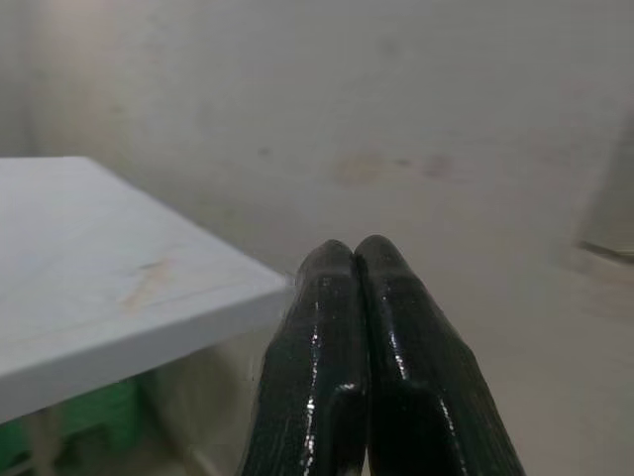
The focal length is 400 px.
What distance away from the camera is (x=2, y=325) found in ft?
1.090

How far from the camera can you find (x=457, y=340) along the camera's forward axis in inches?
2.57

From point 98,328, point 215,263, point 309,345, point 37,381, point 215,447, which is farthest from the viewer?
point 215,447

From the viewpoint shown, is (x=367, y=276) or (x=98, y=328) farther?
(x=98, y=328)

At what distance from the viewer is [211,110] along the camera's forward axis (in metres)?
0.779

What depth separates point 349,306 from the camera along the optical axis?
0.068m

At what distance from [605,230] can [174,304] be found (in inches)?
15.20

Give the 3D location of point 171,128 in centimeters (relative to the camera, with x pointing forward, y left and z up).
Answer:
(85.4, 31.0, 22.4)

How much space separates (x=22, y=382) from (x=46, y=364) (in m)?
0.018

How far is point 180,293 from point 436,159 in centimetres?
30.3

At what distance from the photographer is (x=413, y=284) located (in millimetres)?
73

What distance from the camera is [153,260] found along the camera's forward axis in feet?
1.561

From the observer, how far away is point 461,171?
0.408m

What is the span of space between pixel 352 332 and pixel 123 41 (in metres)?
1.080

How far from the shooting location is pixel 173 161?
0.868 m

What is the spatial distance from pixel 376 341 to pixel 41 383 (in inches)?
13.29

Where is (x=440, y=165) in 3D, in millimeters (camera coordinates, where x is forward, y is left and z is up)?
(424, -131, 72)

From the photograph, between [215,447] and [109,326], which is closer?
[109,326]

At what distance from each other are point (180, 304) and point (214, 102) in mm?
505

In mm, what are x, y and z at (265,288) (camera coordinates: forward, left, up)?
(439, 55, -60)

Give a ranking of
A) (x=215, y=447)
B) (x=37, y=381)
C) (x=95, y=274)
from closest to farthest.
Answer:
1. (x=37, y=381)
2. (x=95, y=274)
3. (x=215, y=447)

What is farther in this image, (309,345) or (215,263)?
(215,263)

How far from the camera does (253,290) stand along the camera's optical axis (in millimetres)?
431
